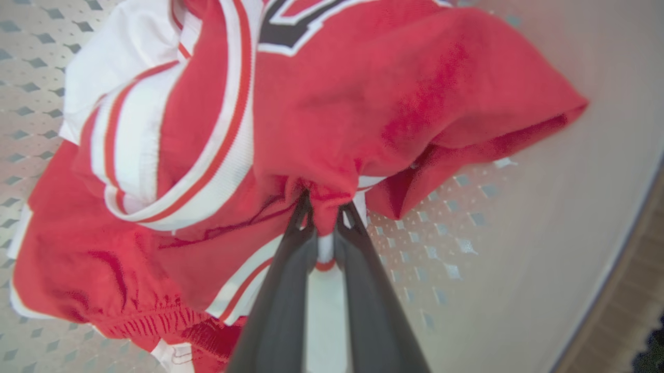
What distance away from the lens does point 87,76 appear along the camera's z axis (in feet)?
0.466

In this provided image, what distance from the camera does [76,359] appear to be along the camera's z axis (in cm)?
14.6

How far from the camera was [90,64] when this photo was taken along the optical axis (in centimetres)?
14.2

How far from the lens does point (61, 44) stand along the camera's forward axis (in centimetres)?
12.9

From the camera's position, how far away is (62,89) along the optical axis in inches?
5.46

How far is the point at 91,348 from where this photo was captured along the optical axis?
0.156m

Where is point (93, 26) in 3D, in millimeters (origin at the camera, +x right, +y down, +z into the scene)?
(-139, -88, 138)

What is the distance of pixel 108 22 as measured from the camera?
0.144 meters

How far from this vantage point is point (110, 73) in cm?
14.7

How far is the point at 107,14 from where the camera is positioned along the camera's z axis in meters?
0.141

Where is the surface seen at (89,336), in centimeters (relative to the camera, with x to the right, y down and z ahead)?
(-16.4, 10.8, 16.0)
